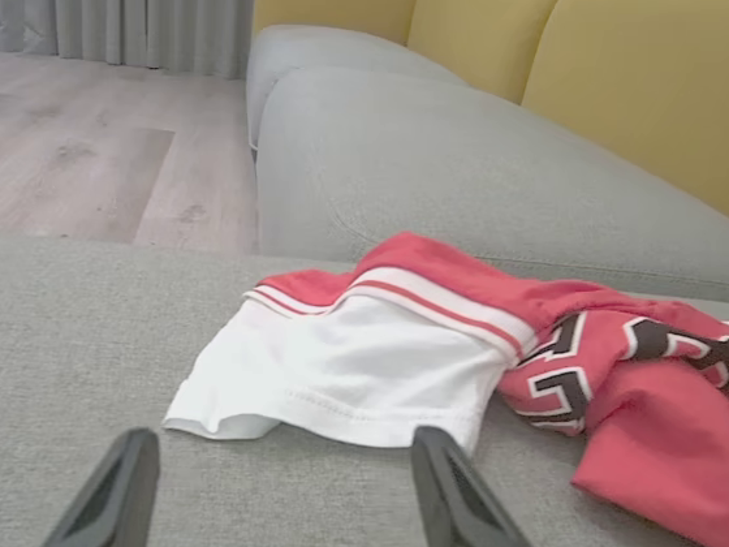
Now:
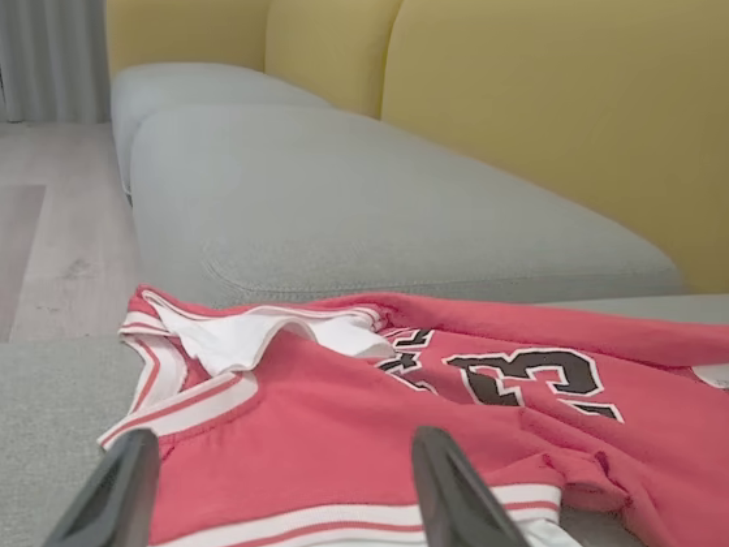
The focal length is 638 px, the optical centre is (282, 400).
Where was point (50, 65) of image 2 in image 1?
[195, 16]
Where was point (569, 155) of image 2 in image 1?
[720, 164]
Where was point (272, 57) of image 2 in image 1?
[417, 32]
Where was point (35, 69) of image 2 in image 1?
[180, 19]
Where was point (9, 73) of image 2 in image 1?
[155, 19]
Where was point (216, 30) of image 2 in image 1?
out of view
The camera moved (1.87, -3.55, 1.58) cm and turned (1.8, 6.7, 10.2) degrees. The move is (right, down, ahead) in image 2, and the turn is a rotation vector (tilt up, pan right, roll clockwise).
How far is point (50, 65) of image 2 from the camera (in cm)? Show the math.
Match in image 1: (195, 16)
Lens distortion: small
With the camera's turn undone = (195, 16) rotated by (-1.8, -6.7, -10.2) degrees = (54, 60)
Parallax in y = 60 - 65 = -5 px, too small to triangulate
Estimated depth: about 312.1 cm
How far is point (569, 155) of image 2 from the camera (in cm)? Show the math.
Match in image 1: (720, 164)
Lens distortion: too large to triangulate
Estimated depth: about 92.4 cm
